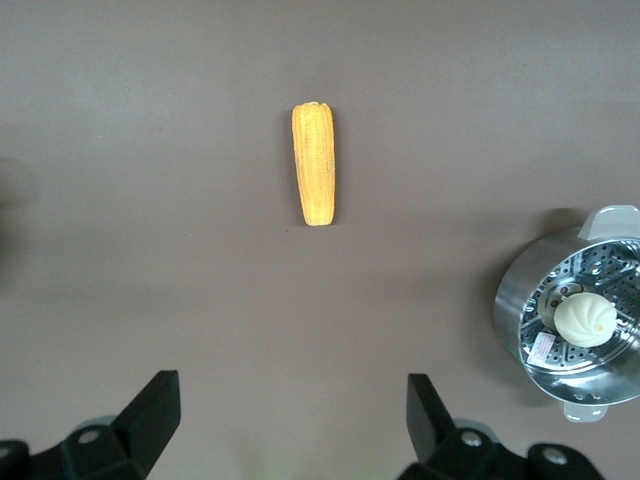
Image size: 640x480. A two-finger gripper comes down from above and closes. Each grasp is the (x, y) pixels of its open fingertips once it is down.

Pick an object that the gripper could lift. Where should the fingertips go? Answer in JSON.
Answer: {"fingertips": [[288, 166], [341, 164]]}

